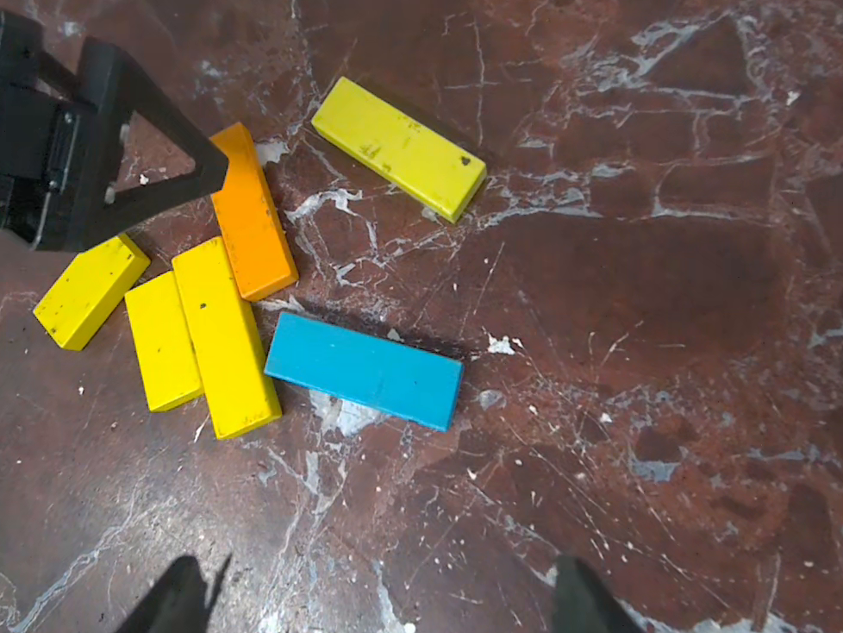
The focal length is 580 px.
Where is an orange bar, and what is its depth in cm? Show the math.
Location: (252, 212)
Endpoints: (219, 133), (272, 293)
Size in the image = sqrt((272 - 219)**2 + (293 - 133)**2) = 169 px
Physical size ~ 9.0 cm
Depth = focal length * physical size / size in the image = 580 * 9.0 / 169 = 30.9 cm
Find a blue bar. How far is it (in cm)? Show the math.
Location: (363, 369)
Endpoints: (273, 340), (456, 399)
Size in the image = sqrt((456 - 273)**2 + (399 - 340)**2) = 192 px
Physical size ~ 9.0 cm
Depth = focal length * physical size / size in the image = 580 * 9.0 / 192 = 27.2 cm
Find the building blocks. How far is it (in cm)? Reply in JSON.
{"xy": [225, 337], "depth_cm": 28.7}
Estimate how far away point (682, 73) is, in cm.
27.6
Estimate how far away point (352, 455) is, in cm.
27.4
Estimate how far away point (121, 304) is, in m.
0.323
